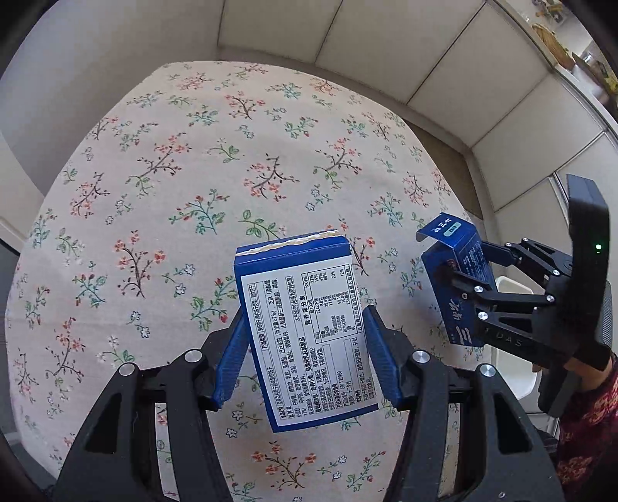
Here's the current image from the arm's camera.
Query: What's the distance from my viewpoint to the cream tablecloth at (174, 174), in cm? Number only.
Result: 20.0
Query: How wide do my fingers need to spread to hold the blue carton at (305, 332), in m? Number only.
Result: 0.052
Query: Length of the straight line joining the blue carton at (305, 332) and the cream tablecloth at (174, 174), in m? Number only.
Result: 0.199
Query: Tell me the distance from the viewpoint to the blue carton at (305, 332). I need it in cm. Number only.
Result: 10.3
